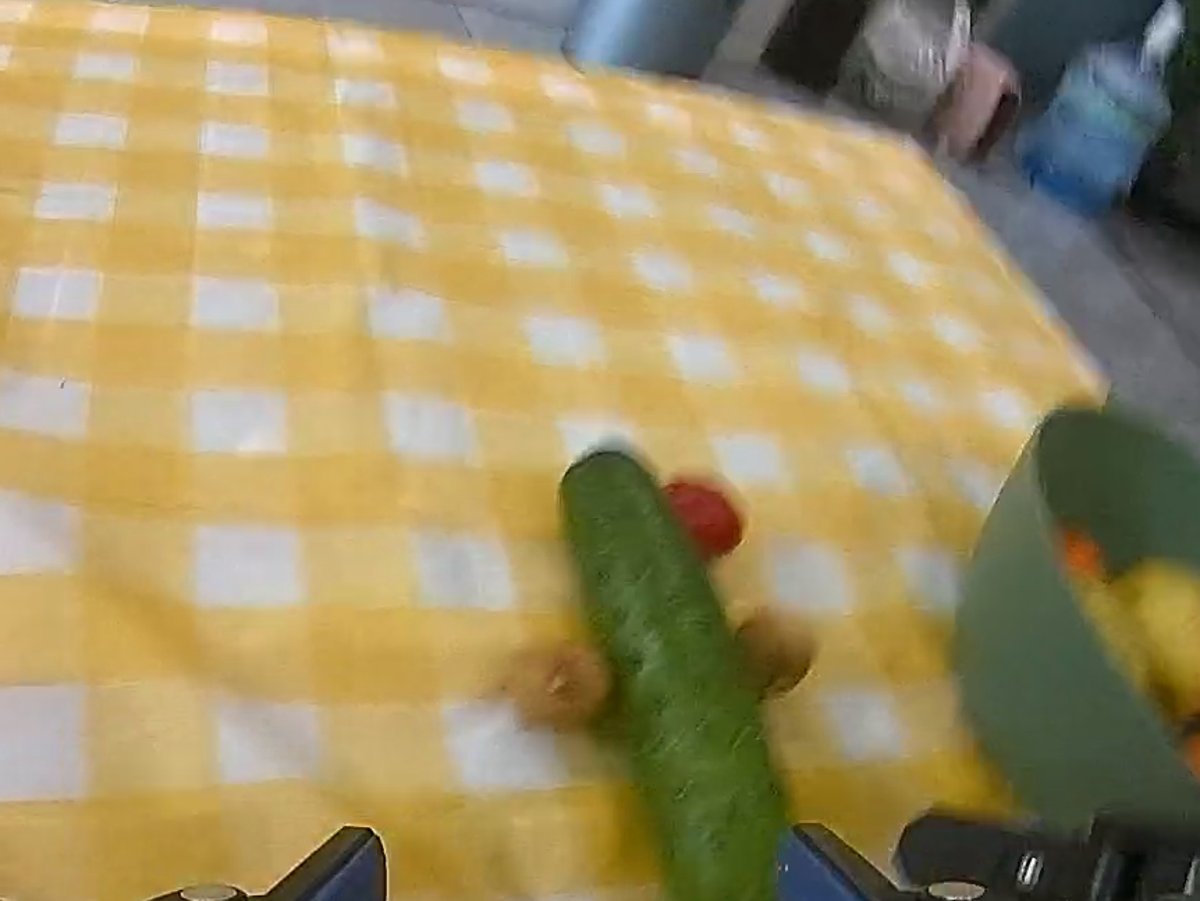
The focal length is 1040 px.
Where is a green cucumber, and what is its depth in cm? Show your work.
Location: (688, 703)
Endpoints: (619, 721), (753, 682)
Size in the image = √((753 − 619)² + (721 − 682)²) = 140 px
Real size ≈ 3.5 cm
Distance = focal length × real size ÷ size in the image = 1040 × 3.5 ÷ 140 = 26.0 cm
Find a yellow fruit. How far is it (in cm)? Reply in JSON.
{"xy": [1183, 628], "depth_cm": 33.6}
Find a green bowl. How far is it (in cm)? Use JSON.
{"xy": [1082, 748], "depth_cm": 27.2}
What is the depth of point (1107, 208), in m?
2.273
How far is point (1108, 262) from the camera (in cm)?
201.8
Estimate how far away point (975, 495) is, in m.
0.417
